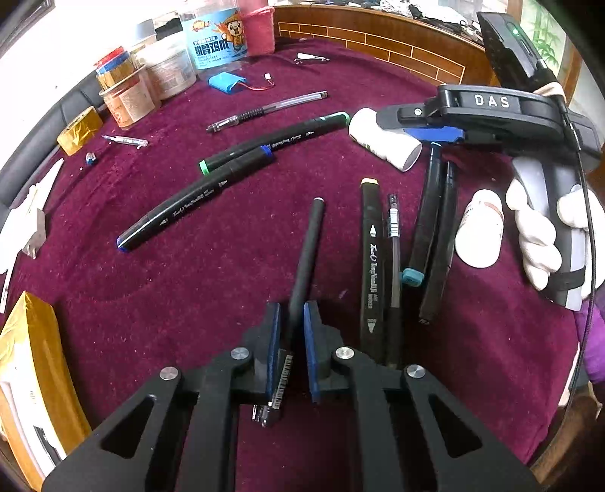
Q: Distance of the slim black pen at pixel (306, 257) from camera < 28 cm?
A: yep
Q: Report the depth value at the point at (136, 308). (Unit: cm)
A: approximately 13.6 cm
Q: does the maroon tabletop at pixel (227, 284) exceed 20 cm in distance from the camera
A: nope
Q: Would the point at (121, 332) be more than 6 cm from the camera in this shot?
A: yep
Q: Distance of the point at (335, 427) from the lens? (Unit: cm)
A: approximately 9.7 cm
